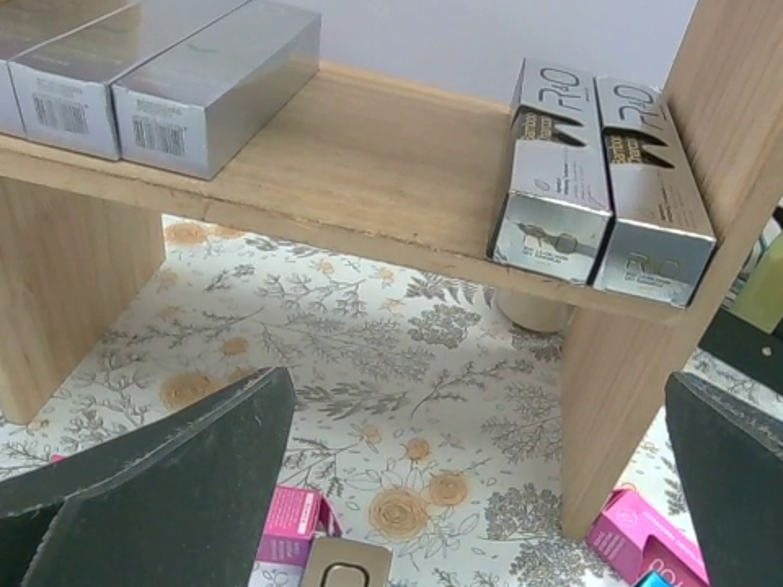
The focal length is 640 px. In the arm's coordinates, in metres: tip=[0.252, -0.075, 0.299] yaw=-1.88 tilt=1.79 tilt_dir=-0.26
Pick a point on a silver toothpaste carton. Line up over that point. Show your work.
Silver toothpaste carton: pixel (661, 243)
Going straight down, the gripper lands: below the image
Offset right in the image: about 0.087 m
Offset up in the image: about 0.135 m
Image right, in the arm's axes = (cos(yaw), sin(yaw)) = (cos(-1.88), sin(-1.88)) = (-0.304, -0.953)
Image up, in the arm's axes = (-sin(yaw), cos(yaw)) = (0.953, -0.304)
Move = offset right * image right + offset up * image up = 0.087 * (-0.304, -0.953) + 0.135 * (0.953, -0.304) = (0.102, -0.124) m
Goal = tip + move = (0.252, -0.075) + (0.102, -0.124) = (0.354, -0.199) m
Length of the move = sqrt(0.102^2 + (-0.124)^2) = 0.161 m
Lined up before the move (within 0.02 m)? 0.161 >= 0.02, so no
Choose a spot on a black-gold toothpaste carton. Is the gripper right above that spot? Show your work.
Black-gold toothpaste carton: pixel (555, 207)
Going straight down, the gripper lands: below the image
Offset right in the image: about 0.038 m
Offset up in the image: about 0.141 m
Image right, in the arm's axes = (cos(yaw), sin(yaw)) = (cos(-1.88), sin(-1.88)) = (-0.304, -0.953)
Image up, in the arm's axes = (-sin(yaw), cos(yaw)) = (0.953, -0.304)
Move = offset right * image right + offset up * image up = 0.038 * (-0.304, -0.953) + 0.141 * (0.953, -0.304) = (0.123, -0.079) m
Goal = tip + move = (0.252, -0.075) + (0.123, -0.079) = (0.375, -0.154) m
Length of the move = sqrt(0.123^2 + (-0.079)^2) = 0.146 m
Lined up (within 0.02 m)? 0.146 >= 0.02, so no
